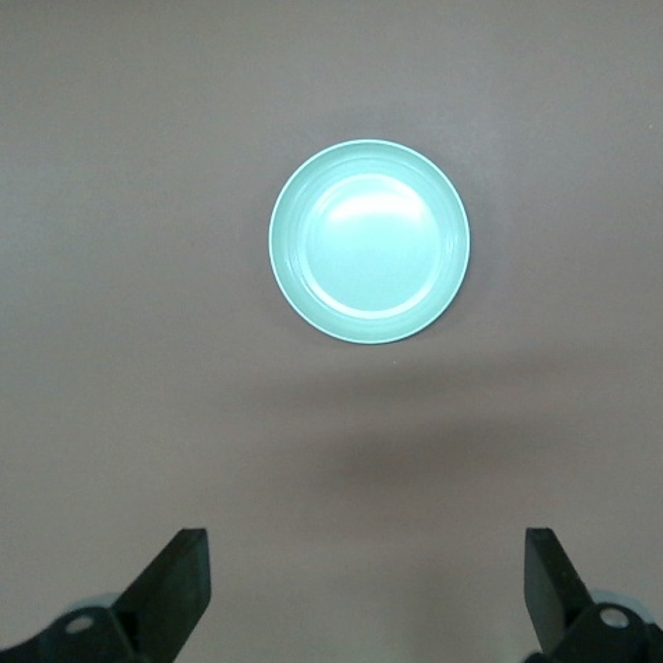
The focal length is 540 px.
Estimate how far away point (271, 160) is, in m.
0.534
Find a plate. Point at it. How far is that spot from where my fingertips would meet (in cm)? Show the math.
Where the fingertips would meet: at (368, 539), depth: about 16.4 cm
Plate: at (368, 231), depth: about 53.9 cm
Ahead = object depth - fingertip depth = 53.9 - 16.4 = 37.5 cm
Right of the fingertips: about -2.4 cm
Down from the fingertips: about -16.9 cm
Straight-line distance = sqrt(ahead^2 + right^2 + down^2) = sqrt(37.5^2 + (-2.4)^2 + (-16.9)^2) = 41.2 cm
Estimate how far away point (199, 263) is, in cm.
55.1
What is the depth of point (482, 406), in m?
0.570
